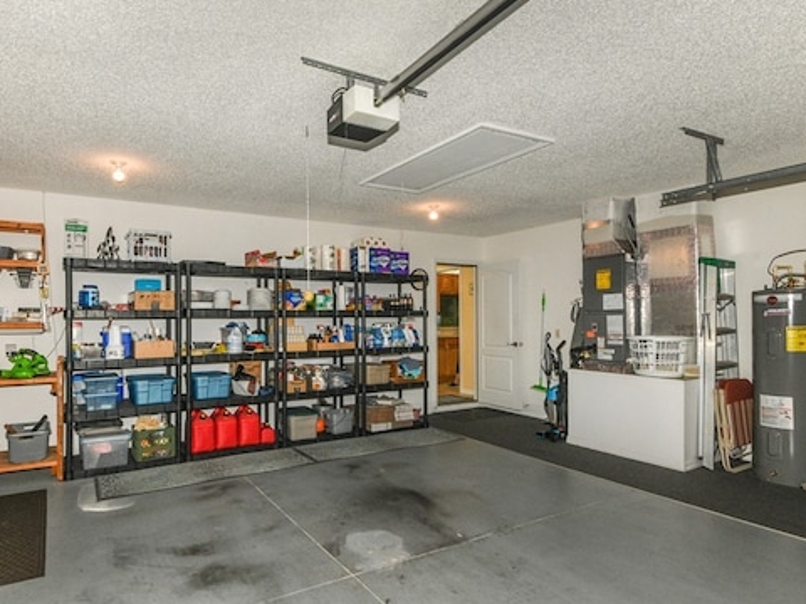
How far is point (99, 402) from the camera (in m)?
4.492
